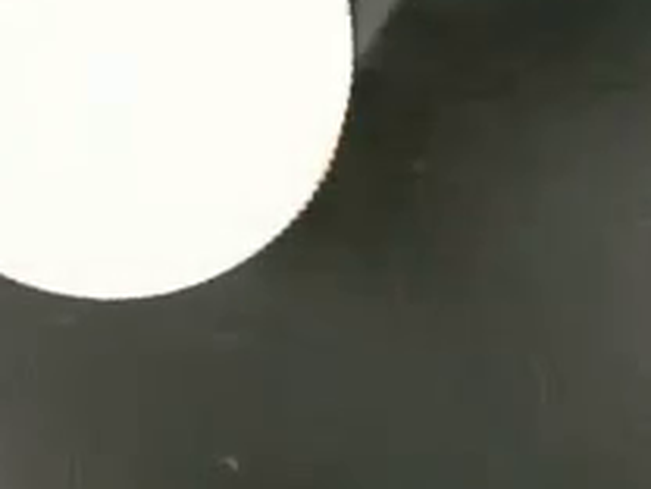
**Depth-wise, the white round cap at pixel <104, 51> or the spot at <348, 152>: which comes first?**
The white round cap at pixel <104, 51>.

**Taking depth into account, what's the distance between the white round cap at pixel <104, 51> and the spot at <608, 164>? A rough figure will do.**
9 centimetres.

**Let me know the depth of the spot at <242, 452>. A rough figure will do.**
16 centimetres.

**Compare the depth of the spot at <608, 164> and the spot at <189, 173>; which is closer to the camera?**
The spot at <189, 173>.

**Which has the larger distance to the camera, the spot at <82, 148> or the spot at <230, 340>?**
The spot at <230, 340>.

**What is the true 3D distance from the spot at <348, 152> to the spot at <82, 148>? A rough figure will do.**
7 centimetres.

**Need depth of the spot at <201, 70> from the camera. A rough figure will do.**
9 centimetres.

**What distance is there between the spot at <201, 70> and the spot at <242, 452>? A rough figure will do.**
9 centimetres.

